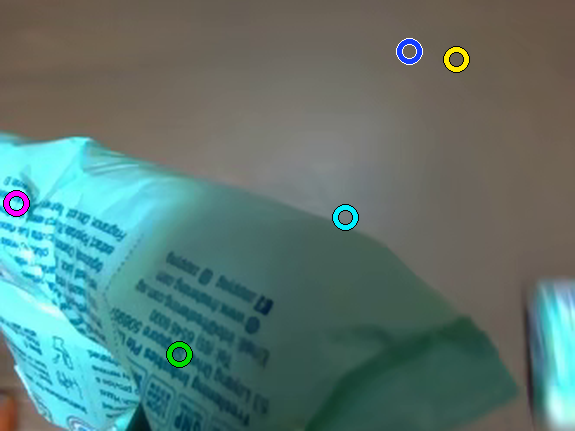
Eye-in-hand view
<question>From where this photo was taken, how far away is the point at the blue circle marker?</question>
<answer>378 millimetres</answer>
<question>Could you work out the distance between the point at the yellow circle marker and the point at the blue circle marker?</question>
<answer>31 millimetres</answer>
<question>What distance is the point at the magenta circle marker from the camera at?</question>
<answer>93 millimetres</answer>
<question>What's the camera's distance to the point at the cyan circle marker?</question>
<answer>369 millimetres</answer>
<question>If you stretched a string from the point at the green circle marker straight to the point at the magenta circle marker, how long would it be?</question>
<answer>45 millimetres</answer>
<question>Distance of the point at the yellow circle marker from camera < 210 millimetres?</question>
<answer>no</answer>
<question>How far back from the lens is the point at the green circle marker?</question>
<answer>70 millimetres</answer>
